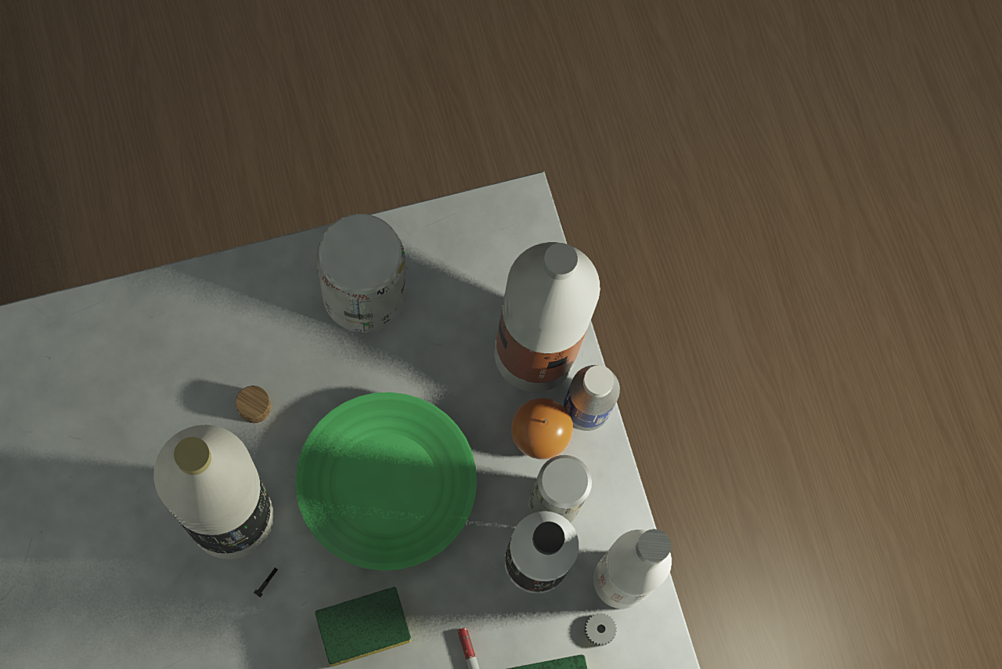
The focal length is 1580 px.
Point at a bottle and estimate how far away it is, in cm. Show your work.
Location: (541, 551)
Edge pixels: (511, 537), (571, 567)
Size in the image = √((571 - 511)² + (567 - 537)²) = 67 px
Actual size ≈ 6.4 cm
Distance = focal length · actual size / size in the image = 1580 · 6.4 / 67 = 150.9 cm
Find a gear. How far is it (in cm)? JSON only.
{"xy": [605, 624], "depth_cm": 162.2}
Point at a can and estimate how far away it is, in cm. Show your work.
Location: (561, 487)
Edge pixels: (552, 512), (574, 457)
Size in the image = √((574 - 552)² + (512 - 457)²) = 59 px
Actual size ≈ 5.7 cm
Distance = focal length · actual size / size in the image = 1580 · 5.7 / 59 = 152.6 cm
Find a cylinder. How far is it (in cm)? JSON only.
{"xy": [253, 404], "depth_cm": 165.4}
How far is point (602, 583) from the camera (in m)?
1.585
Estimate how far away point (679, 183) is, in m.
2.461
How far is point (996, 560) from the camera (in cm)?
231.9
